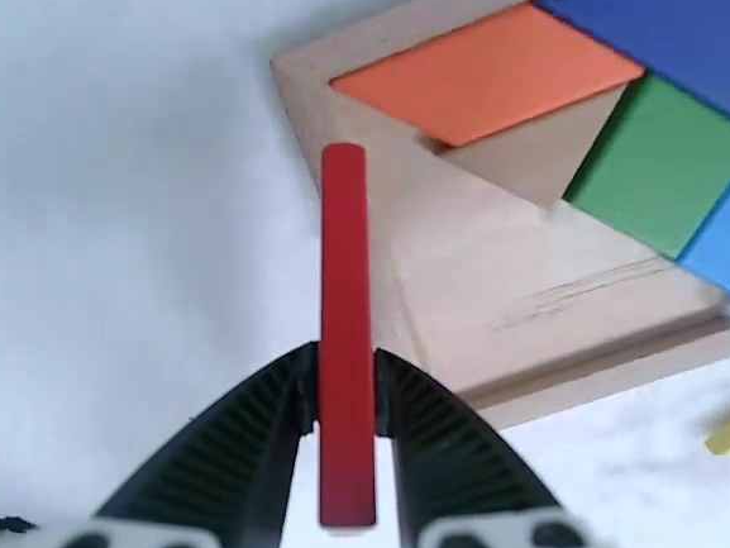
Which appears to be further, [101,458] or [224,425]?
[101,458]

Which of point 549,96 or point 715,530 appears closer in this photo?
point 549,96

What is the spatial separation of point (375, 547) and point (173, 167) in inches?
5.87

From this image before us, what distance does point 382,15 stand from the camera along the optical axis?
0.472 ft

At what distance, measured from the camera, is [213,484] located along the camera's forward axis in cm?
8.9

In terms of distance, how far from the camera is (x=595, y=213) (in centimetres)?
16.5

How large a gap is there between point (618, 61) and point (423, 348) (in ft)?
0.315

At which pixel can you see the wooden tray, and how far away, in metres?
(501, 318), 0.180 metres

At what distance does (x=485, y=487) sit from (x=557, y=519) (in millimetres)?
11

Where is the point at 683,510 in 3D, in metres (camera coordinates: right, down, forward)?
(0.118, 0.087, 0.218)

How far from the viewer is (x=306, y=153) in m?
0.154

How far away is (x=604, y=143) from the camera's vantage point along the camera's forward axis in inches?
6.32

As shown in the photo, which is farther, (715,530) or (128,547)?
(715,530)

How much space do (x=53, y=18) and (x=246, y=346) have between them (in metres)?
0.102

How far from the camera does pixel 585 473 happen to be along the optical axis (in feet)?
0.675

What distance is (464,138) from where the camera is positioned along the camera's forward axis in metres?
0.154

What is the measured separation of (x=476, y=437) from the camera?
0.100 metres

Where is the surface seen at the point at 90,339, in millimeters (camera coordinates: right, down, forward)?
(-82, 20, 170)
